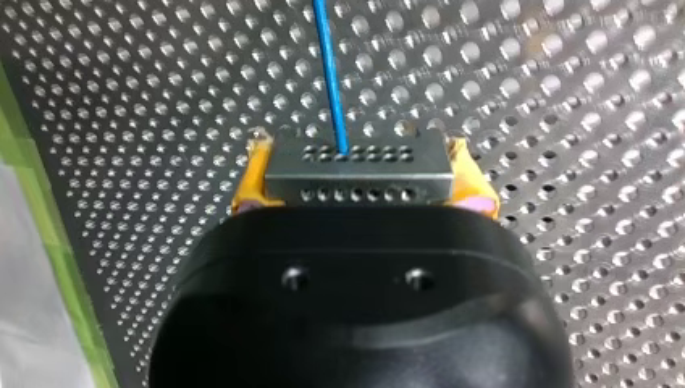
In three-dimensional space, how far apart are the grey connector block at (356, 175) and the surface at (472, 262) in millimetres? 50 millimetres
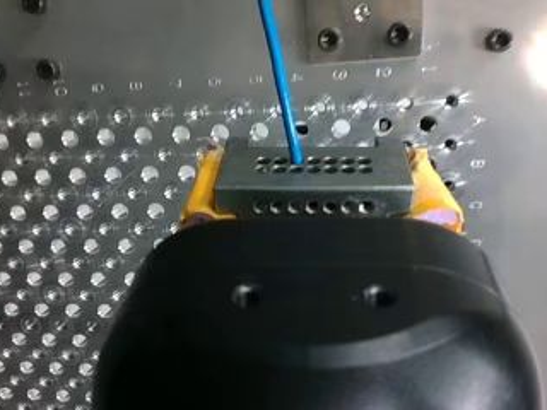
In three-dimensional space, how far apart are the connector at (311, 178) and the surface at (60, 251) in millimetres? 216 millimetres
